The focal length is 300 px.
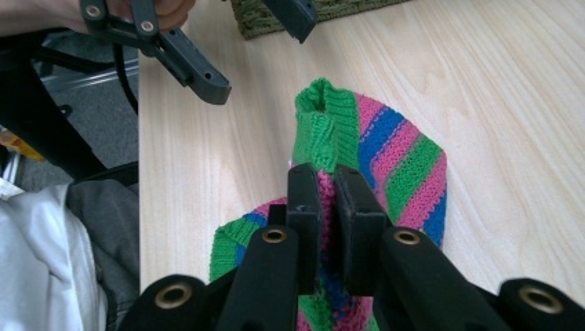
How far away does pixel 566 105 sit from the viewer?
0.22 metres

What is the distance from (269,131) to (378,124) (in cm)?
8.8

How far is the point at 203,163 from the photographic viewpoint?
23.6 cm

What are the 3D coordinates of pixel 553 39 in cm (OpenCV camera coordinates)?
(21.8, -10.5, 24.9)

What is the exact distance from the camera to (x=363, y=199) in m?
0.08

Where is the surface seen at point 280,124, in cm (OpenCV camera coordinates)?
(-0.9, -3.3, 24.4)

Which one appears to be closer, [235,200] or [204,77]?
[204,77]

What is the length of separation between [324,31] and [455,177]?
17.6 centimetres

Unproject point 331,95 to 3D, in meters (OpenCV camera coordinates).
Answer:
(0.023, -0.041, 0.176)

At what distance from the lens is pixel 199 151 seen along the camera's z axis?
0.24m

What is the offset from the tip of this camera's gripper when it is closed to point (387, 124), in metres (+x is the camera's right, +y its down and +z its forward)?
(0.054, -0.033, 0.085)

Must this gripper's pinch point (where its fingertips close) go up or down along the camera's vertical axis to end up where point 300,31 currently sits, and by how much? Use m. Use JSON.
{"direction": "up", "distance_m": 0.094}

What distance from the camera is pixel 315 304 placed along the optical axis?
0.09 m

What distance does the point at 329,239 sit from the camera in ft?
0.29

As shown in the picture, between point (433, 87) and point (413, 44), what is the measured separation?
0.161 ft

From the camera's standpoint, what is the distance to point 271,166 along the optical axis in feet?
0.75

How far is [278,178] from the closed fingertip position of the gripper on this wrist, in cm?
11.3

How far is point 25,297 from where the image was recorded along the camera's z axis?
0.24 m

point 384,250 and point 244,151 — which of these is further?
point 244,151

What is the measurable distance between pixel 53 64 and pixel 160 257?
125.0cm

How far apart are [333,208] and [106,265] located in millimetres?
293

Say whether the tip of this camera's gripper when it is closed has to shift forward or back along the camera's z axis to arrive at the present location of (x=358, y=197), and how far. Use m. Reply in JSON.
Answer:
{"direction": "back", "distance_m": 0.032}

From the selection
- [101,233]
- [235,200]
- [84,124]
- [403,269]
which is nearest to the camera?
[403,269]

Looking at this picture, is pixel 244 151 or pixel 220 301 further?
pixel 244 151

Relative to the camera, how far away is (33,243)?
28.3cm

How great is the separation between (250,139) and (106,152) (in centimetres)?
95.3

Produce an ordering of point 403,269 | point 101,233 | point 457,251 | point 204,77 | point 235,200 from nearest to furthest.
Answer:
point 403,269 → point 204,77 → point 457,251 → point 235,200 → point 101,233
